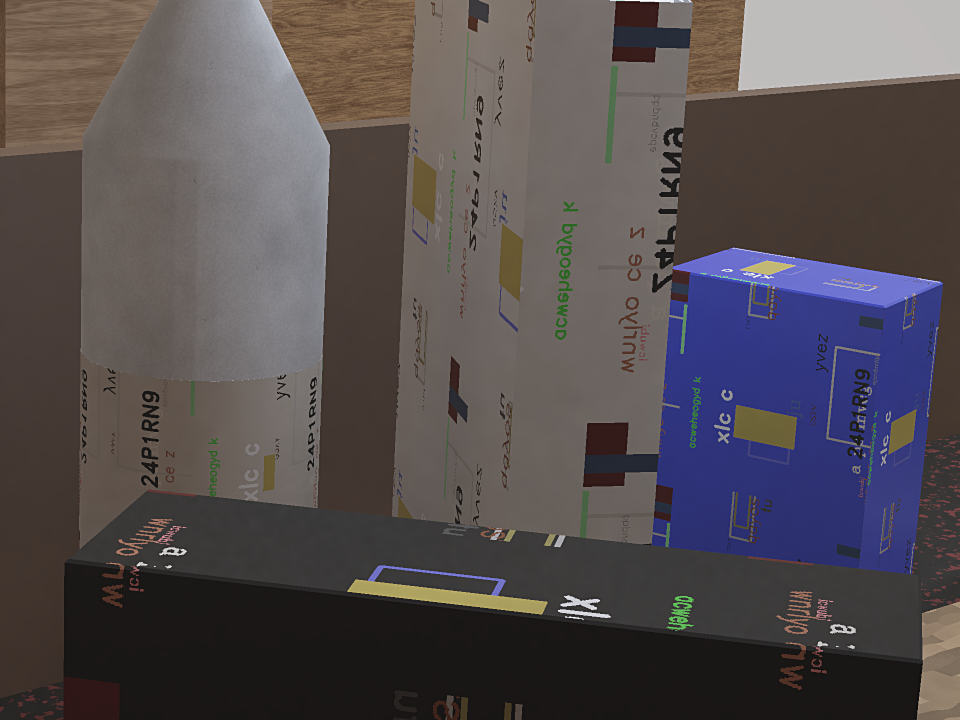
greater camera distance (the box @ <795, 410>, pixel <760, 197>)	pixel <760, 197>
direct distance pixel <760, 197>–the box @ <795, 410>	20 inches
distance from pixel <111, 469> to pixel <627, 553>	11 inches
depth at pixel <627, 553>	22 inches
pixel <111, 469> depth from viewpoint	30 inches
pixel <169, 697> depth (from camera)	21 inches
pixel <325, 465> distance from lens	45 inches
